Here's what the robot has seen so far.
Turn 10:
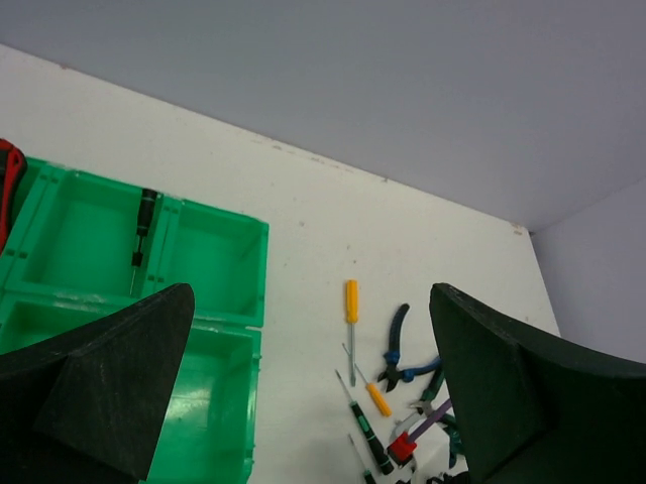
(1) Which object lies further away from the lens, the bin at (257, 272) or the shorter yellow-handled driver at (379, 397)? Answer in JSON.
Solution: {"result": "shorter yellow-handled driver"}
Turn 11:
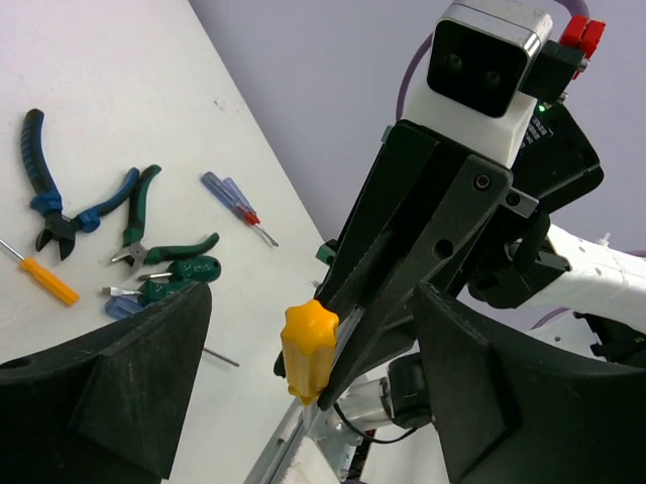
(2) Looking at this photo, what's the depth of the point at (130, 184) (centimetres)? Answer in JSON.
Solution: {"result_cm": 42.0}
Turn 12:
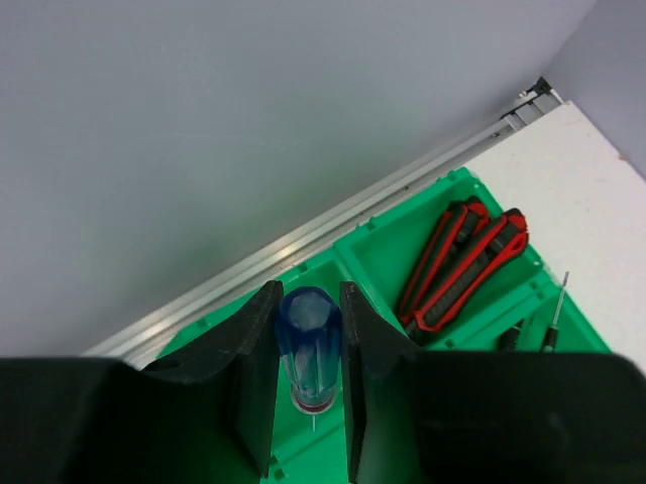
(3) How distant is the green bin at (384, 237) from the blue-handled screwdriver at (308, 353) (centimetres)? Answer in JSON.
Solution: {"result_cm": 24.4}
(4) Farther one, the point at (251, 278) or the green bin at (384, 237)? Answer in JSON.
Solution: {"result": "point at (251, 278)"}
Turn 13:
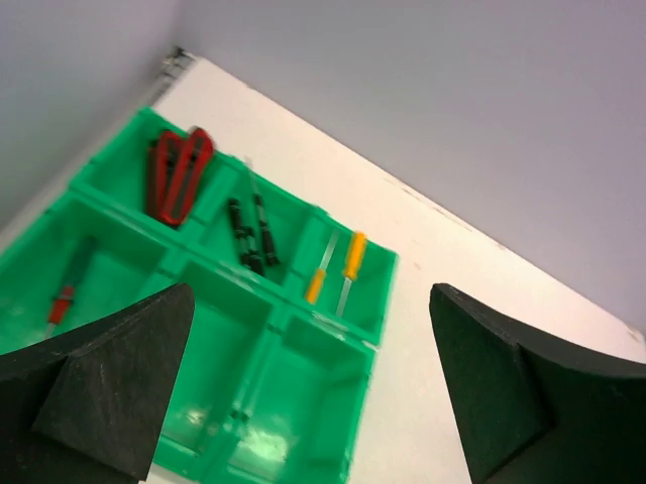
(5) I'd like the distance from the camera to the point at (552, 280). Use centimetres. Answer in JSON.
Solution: {"result_cm": 80.3}
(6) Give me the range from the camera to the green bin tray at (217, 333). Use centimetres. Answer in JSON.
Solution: {"result_cm": 44.2}
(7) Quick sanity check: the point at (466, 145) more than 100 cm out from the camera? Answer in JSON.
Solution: {"result": false}
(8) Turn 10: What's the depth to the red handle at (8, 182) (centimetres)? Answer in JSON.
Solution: {"result_cm": 39.1}
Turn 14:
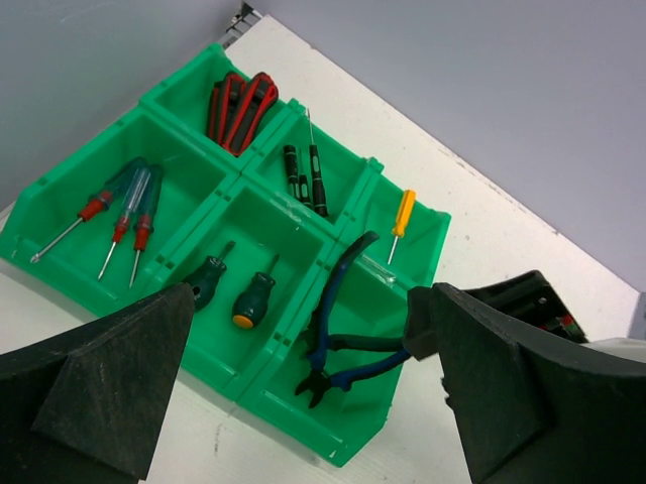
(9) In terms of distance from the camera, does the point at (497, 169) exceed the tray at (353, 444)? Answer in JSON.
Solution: {"result": true}
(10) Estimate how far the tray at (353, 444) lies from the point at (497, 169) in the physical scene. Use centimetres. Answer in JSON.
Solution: {"result_cm": 54.1}
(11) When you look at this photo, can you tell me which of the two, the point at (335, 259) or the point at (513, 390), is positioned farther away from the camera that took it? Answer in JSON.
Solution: {"result": "point at (335, 259)"}
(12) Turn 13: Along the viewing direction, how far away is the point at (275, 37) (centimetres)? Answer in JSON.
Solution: {"result_cm": 57.6}
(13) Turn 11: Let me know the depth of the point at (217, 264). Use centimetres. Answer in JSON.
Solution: {"result_cm": 46.2}
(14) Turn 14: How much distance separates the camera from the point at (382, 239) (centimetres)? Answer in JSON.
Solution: {"result_cm": 54.1}
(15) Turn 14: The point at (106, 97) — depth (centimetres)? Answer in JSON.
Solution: {"result_cm": 44.8}
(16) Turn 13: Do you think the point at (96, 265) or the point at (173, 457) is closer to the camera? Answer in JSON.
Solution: {"result": "point at (173, 457)"}
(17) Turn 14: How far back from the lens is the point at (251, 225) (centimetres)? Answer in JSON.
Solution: {"result_cm": 43.6}
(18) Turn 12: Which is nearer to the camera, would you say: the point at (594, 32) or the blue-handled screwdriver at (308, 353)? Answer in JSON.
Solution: {"result": "blue-handled screwdriver at (308, 353)"}
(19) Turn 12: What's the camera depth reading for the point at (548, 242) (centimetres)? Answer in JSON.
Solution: {"result_cm": 41.6}
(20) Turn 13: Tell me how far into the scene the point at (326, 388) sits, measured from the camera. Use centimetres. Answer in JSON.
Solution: {"result_cm": 47.5}
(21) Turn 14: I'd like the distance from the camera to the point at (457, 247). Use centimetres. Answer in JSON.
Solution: {"result_cm": 60.4}
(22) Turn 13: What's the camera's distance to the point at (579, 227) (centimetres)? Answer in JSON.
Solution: {"result_cm": 70.2}
